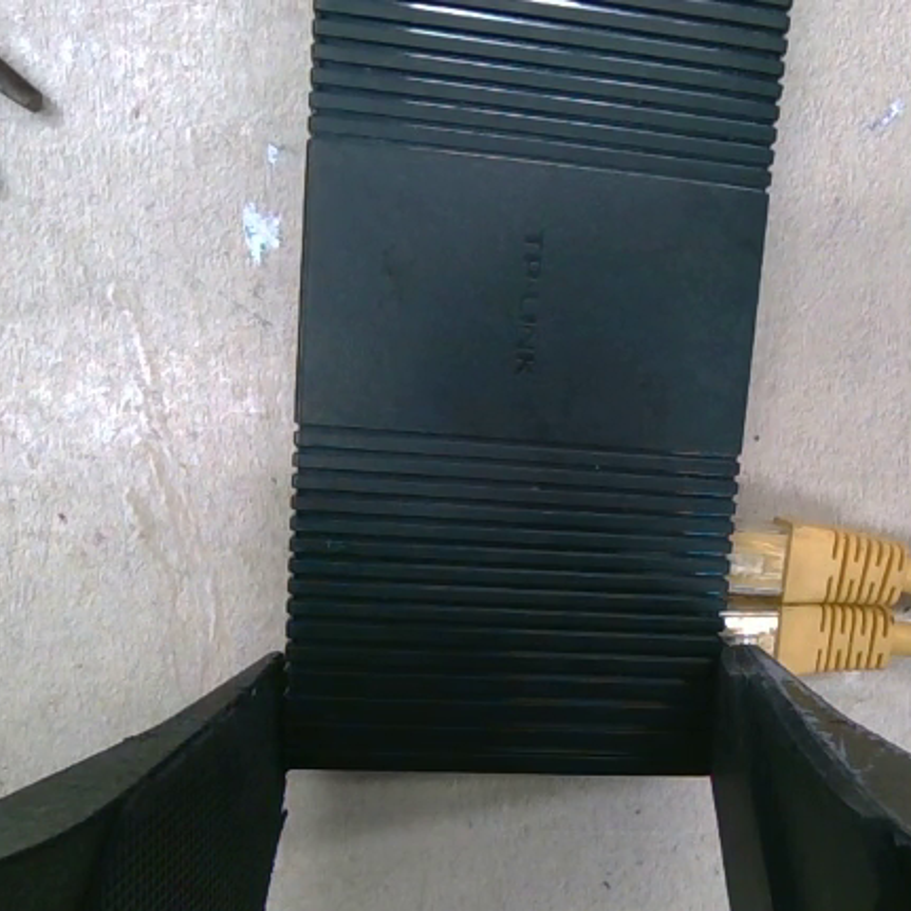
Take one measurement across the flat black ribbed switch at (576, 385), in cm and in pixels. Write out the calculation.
Actual size: about 6.4 cm
Endpoints: (297, 372), (746, 394)
Size in pixels = sqrt((746 - 297)^2 + (394 - 372)^2) = 450 px
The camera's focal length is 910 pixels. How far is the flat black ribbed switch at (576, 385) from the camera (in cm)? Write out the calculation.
Distance = focal length * actual size / size in pixels = 910 * 6.4 / 450 = 12.9 cm
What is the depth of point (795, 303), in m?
0.159
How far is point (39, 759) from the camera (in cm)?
15.2
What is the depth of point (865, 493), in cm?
16.6
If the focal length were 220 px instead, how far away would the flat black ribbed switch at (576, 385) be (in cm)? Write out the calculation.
Distance = focal length * actual size / size in pixels = 220 * 6.4 / 450 = 3.1 cm
